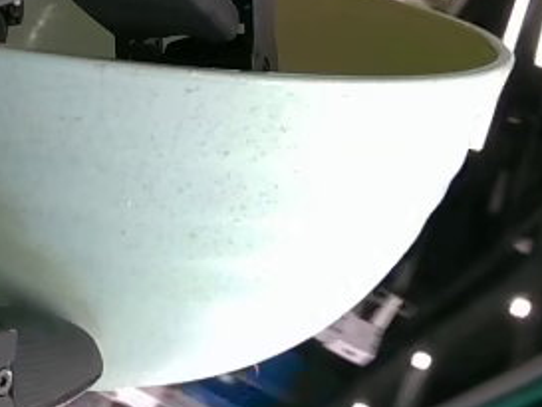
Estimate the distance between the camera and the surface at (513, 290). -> 5.41 m.
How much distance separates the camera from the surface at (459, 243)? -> 6.25 m.
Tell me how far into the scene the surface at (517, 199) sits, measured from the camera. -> 5.88 m.
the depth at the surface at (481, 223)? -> 6.17 m.
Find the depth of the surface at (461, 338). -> 5.77 m.
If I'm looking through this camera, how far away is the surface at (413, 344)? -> 6.47 m.
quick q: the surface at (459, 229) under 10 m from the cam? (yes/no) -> Yes.
